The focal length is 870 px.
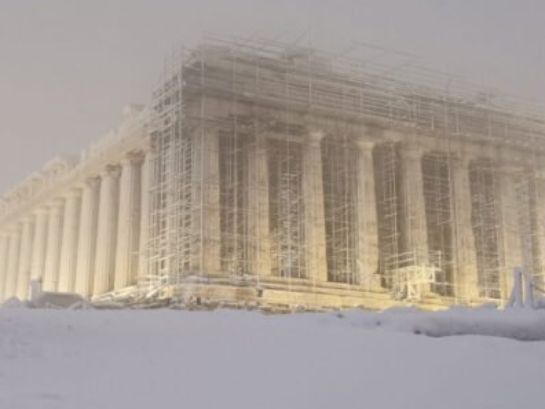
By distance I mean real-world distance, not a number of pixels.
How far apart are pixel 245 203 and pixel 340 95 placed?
6.40m

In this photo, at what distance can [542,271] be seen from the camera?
134 ft

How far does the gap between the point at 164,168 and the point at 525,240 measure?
17.3m

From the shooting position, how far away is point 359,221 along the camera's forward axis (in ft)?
118

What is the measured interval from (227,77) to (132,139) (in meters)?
5.99

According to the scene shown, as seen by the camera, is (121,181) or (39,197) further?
(39,197)

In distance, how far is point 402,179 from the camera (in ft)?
126

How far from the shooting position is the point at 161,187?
33976mm

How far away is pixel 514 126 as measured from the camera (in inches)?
1655

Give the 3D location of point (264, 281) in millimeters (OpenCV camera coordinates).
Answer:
(-296, 2837, 32400)

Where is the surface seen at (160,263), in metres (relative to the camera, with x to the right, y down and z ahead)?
(-4.36, 2.32, 33.78)

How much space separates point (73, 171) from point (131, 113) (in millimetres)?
6267

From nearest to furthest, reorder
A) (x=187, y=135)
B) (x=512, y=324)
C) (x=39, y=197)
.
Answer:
(x=512, y=324)
(x=187, y=135)
(x=39, y=197)

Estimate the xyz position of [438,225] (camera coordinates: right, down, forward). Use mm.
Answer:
(7308, 902, 40309)

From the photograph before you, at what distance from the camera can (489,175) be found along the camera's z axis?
41.2 metres

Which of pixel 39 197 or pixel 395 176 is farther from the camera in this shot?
pixel 39 197

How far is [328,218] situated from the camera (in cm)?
3787

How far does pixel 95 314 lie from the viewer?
9.89m

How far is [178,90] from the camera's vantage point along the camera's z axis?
110 ft

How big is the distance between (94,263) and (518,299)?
26385mm

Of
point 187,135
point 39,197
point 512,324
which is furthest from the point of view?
point 39,197

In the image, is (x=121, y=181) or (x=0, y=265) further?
(x=0, y=265)

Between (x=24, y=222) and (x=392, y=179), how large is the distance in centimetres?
2464
